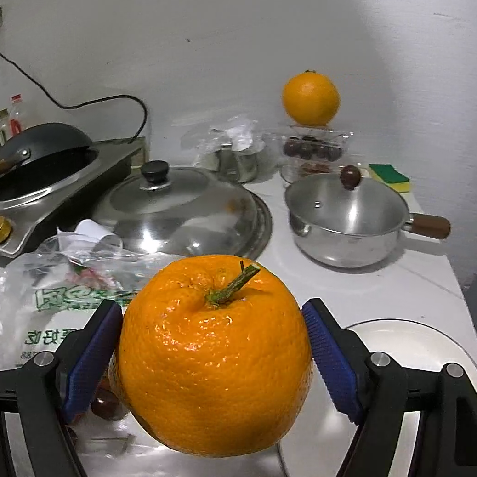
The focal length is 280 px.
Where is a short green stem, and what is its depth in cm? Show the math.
Location: (228, 293)
Endpoints: (211, 303), (259, 268)
Size in pixels = sqrt((259 - 211)^2 + (303 - 268)^2) = 59 px
Real size: about 2.1 cm
Distance = focal length * real size / size in pixels = 280 * 2.1 / 59 = 10.0 cm
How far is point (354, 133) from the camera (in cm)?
52.0
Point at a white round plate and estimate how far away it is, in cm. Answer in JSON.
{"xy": [441, 347], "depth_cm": 17.4}
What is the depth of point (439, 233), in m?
0.274
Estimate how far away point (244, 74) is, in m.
0.530
